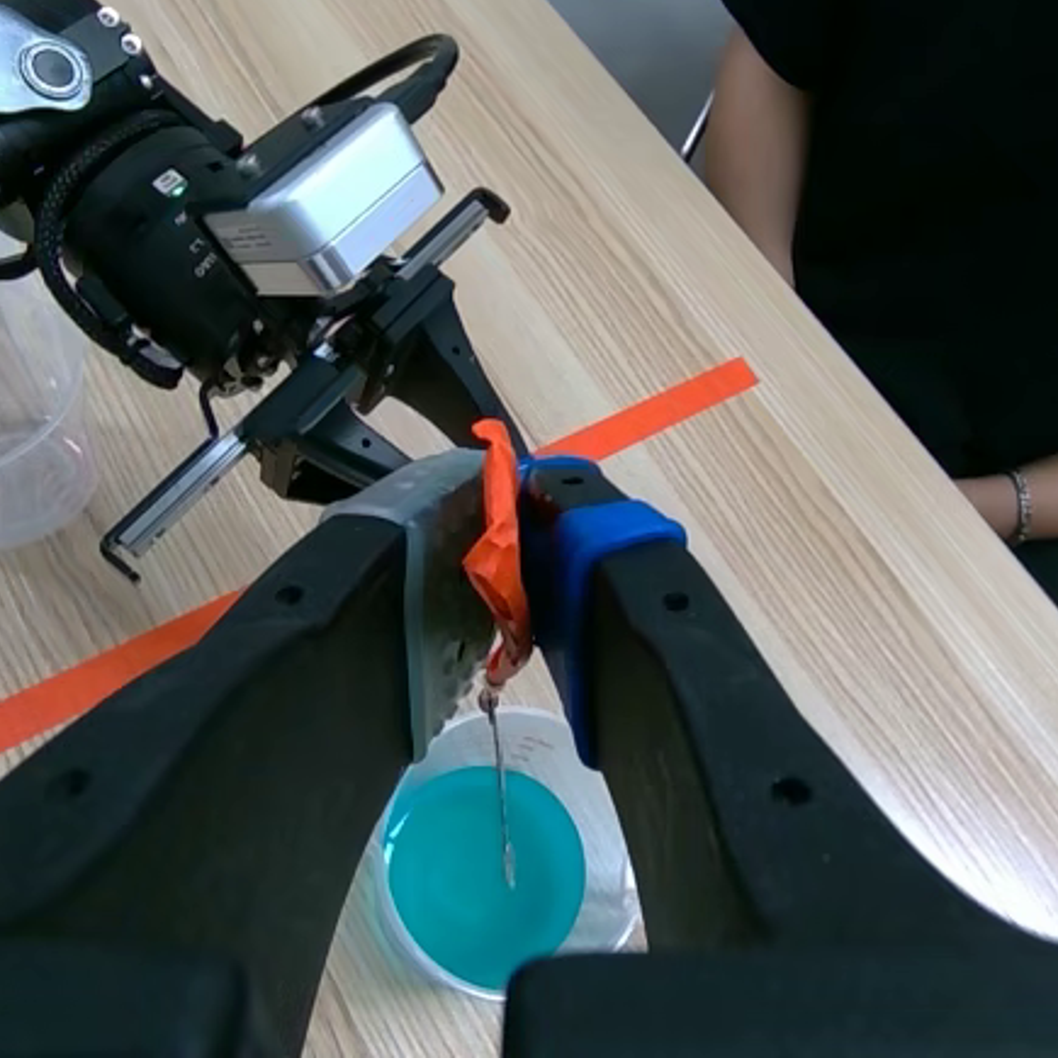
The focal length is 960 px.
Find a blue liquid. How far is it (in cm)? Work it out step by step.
Position in the image: (477, 925)
Edge pixels: (407, 925), (566, 809)
Span in the image = sqrt((566 - 407)^2 + (925 - 809)^2) = 197 px
Actual span ≈ 7.3 cm
Distance from the camera = focal length * actual span / span in the image = 960 * 7.3 / 197 = 35.6 cm
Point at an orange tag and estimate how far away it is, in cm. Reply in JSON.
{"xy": [494, 565], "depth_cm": 11.0}
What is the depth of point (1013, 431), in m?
0.680
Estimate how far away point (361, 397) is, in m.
0.292
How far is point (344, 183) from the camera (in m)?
0.227
